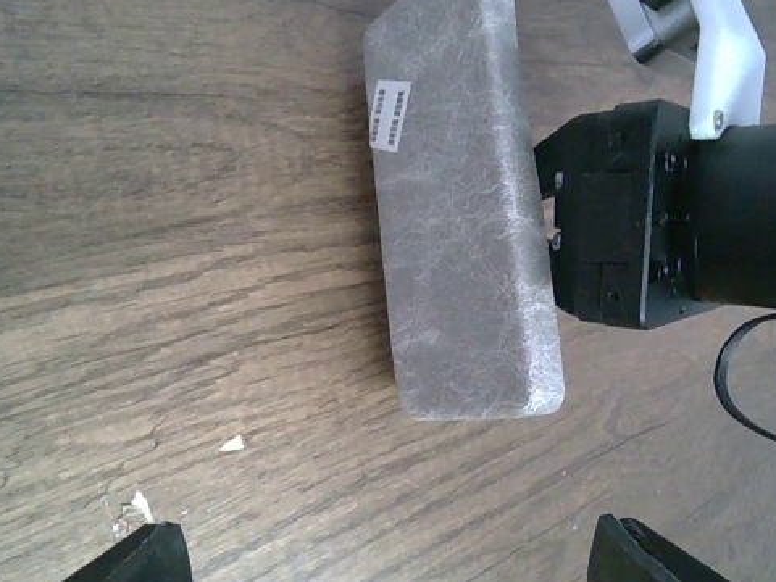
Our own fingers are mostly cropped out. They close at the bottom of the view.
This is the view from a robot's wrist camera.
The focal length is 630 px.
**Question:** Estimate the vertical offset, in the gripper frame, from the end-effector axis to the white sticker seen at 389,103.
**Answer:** up 4.7 cm

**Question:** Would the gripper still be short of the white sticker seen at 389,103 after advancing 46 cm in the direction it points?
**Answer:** no

